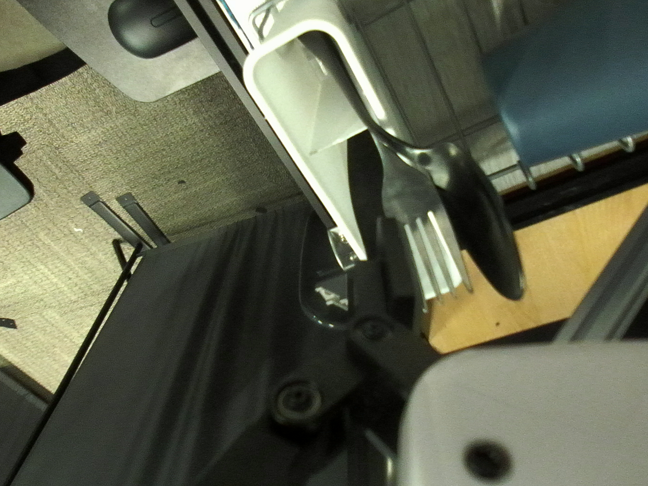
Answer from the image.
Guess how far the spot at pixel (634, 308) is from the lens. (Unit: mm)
246
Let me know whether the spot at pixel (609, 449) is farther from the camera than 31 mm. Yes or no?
yes
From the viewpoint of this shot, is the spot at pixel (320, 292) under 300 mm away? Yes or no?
no
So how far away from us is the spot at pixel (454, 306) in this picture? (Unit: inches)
16.7
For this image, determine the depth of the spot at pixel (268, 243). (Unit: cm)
126.2
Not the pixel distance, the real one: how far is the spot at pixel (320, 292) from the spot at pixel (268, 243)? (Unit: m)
0.892
